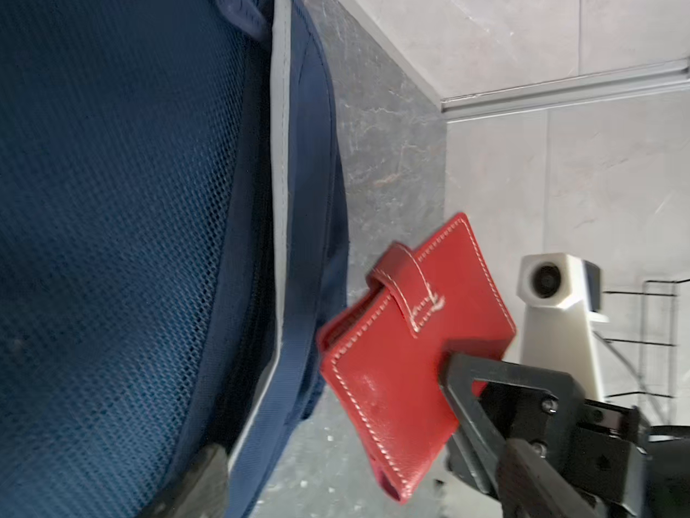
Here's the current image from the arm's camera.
By my estimate, point 231,259 is 15 cm from the camera.
By my estimate, point 40,51 is 10 cm from the camera.
By my estimate, point 559,404 is 17 cm from the camera.
